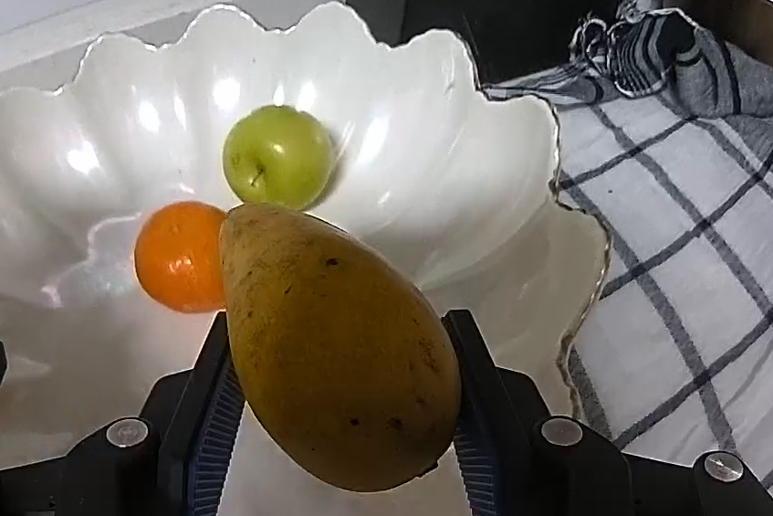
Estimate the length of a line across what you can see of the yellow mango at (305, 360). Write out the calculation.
Actual span ≈ 3.5 cm
Opposite edges: (249, 407), (407, 278)
Span in pixels = √((407 - 249)² + (407 - 278)²) = 204 px
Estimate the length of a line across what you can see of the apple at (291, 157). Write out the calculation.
Actual span ≈ 5.0 cm
Opposite edges: (223, 146), (337, 165)
Span in pixels = √((337 - 223)² + (165 - 146)²) = 116 px
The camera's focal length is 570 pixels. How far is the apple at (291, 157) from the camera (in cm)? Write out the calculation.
Distance = focal length × actual span / span in pixels = 570 × 5.0 / 116 = 24.6 cm
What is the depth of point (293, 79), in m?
0.276
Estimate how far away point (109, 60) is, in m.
0.274
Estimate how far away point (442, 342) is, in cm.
9.1
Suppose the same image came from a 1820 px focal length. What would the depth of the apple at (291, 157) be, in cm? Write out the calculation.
Distance = focal length × actual span / span in pixels = 1820 × 5.0 / 116 = 78.4 cm
